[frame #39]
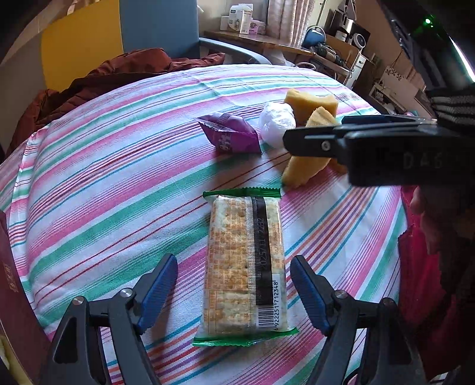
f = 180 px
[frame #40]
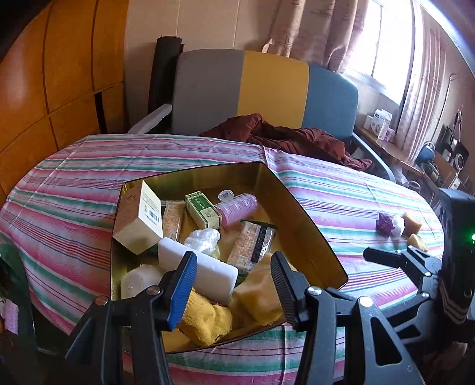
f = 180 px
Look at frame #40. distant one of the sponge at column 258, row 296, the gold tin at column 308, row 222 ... gold tin
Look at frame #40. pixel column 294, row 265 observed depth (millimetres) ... 258
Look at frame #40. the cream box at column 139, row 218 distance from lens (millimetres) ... 197
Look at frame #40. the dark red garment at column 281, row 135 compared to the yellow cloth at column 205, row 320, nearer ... yellow cloth
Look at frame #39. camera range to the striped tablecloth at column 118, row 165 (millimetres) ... 153
